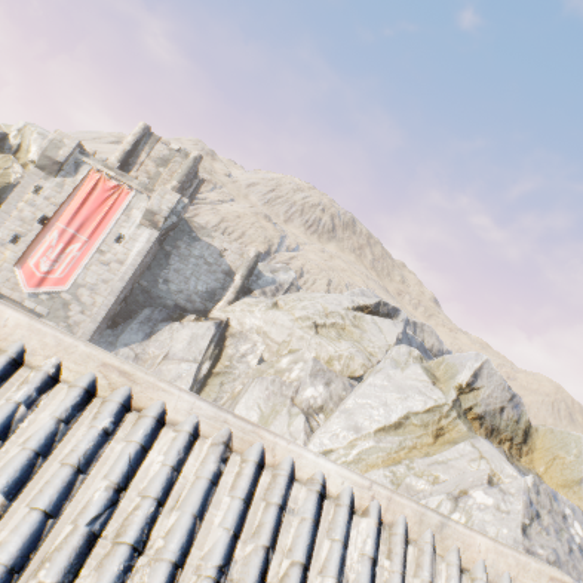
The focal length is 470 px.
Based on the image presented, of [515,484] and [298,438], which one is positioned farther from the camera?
[298,438]

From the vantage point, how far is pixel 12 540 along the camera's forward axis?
2165 millimetres

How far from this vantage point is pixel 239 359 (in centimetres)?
3313

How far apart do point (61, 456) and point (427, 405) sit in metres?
22.8

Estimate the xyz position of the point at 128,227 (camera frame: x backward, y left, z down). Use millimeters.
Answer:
(-33788, 10790, -4508)

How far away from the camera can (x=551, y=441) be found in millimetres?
24023

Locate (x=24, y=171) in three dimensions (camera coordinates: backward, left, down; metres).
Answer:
(-35.48, 18.37, -8.64)

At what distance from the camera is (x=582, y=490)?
21.4 metres

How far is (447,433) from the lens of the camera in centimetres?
2289

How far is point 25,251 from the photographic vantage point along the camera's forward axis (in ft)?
107

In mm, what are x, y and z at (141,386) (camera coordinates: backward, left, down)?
(-2763, 774, 488)

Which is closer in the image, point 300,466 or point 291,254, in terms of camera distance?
point 300,466

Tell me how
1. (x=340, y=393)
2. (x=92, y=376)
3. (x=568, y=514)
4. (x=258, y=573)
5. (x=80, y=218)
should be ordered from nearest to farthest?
(x=258, y=573) < (x=92, y=376) < (x=568, y=514) < (x=340, y=393) < (x=80, y=218)

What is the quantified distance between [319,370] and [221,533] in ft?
85.5

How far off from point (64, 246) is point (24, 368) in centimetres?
3312

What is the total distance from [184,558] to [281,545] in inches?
18.5

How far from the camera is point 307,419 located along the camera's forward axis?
2500 cm

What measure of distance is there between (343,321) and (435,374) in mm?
9266

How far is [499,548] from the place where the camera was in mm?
2927

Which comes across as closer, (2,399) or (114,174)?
(2,399)

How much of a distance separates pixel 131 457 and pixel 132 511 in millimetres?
233

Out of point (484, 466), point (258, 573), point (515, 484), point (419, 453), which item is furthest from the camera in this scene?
point (419, 453)

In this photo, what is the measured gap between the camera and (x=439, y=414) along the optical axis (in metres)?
23.1
